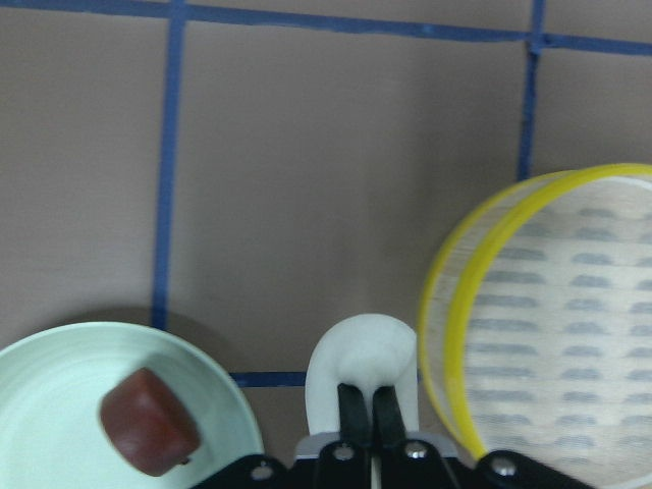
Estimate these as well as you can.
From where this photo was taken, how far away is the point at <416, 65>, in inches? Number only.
12
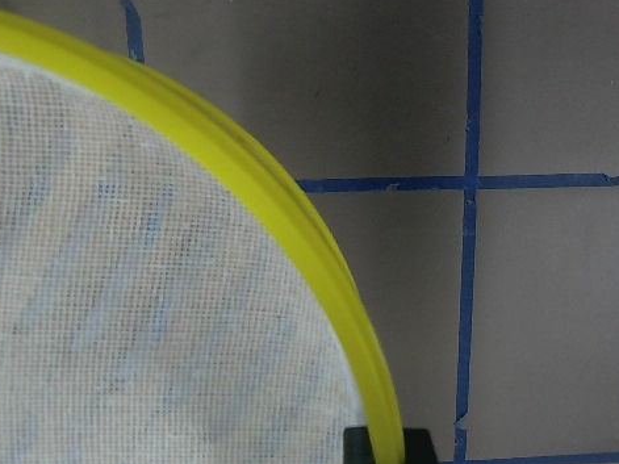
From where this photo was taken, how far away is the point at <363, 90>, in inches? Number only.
17
